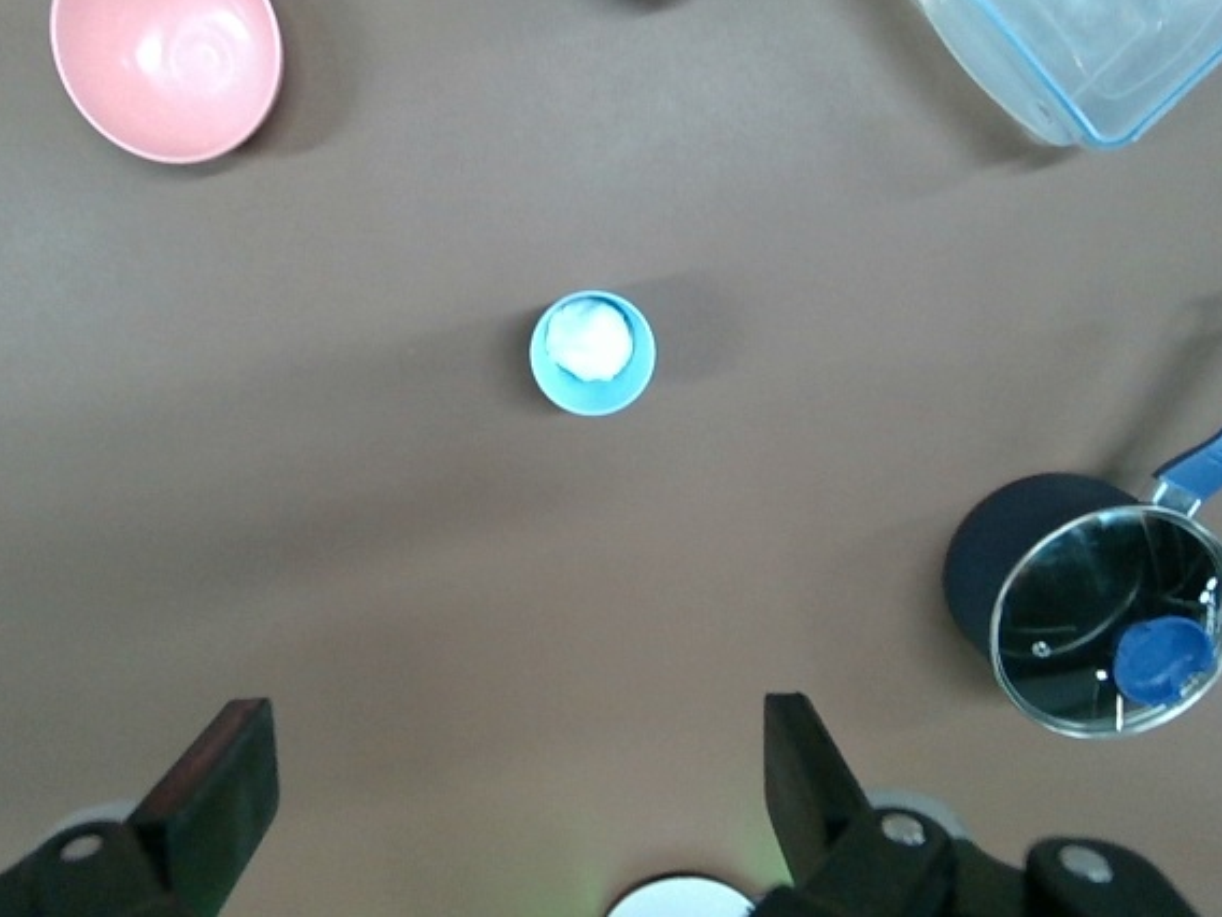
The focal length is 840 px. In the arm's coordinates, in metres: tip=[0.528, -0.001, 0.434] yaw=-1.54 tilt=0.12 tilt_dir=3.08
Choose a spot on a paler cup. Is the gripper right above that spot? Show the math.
Paler cup: at (592, 349)
Where the gripper would land: (561, 350)
Gap right in the image ~ 0.021 m
Gap up in the image ~ 0.000 m
Image right, in the arm's axes = (cos(yaw), sin(yaw)) = (cos(-1.54), sin(-1.54)) = (0.031, -1.000)
Image up, in the arm's axes = (-sin(yaw), cos(yaw)) = (1.000, 0.031)
Move = gap right * image right + gap up * image up = 0.021 * (0.031, -1.000) + 0.000 * (1.000, 0.031) = (0.001, -0.021) m
New position = tip + move = (0.528, -0.001) + (0.001, -0.021) = (0.529, -0.022) m
Distance to move = sqrt(0.001**2 + (-0.021)**2) = 0.021 m
Lined up (within 0.02 m)? 0.021 >= 0.02, so no
